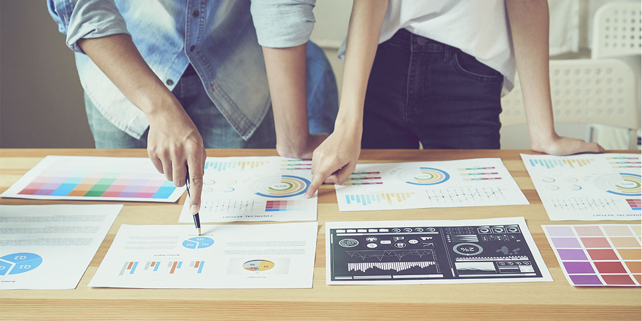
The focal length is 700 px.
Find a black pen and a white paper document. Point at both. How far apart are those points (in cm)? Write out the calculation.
Black pen: at (196, 214), depth ≈ 102.6 cm
White paper document: at (210, 257), depth ≈ 96.8 cm
Gap across the image ≈ 6.2 cm
Depth gap = 102.6 − 96.8 = 5.8 cm
Total distance = √(gap across the image² + depth gap²) = √(6.2² + 5.8²) = 8.5 cm
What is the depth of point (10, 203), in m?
1.139
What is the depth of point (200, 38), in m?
1.378
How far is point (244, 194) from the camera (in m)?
1.145
